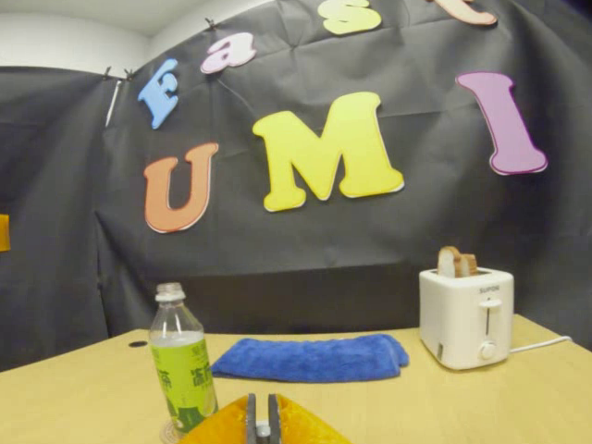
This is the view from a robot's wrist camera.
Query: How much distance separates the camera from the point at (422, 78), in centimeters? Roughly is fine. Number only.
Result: 63
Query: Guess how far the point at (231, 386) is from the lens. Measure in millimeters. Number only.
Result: 405
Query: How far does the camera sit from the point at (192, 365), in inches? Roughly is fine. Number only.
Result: 10
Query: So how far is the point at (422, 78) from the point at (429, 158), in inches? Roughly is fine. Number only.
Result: 10
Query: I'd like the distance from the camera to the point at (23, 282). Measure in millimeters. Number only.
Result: 777
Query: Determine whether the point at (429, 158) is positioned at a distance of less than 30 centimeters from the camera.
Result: no
